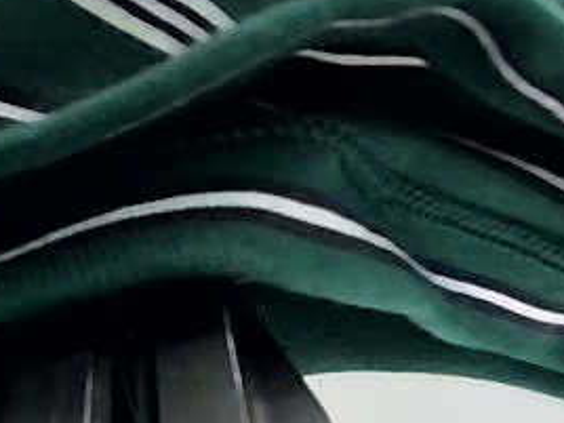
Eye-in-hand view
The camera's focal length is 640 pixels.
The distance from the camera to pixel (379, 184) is 10 centimeters.
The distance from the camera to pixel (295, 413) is 6 centimeters.
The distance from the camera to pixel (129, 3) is 8 centimeters.
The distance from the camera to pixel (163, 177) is 7 centimeters.
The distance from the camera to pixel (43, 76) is 8 centimeters.
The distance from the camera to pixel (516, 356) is 11 centimeters.
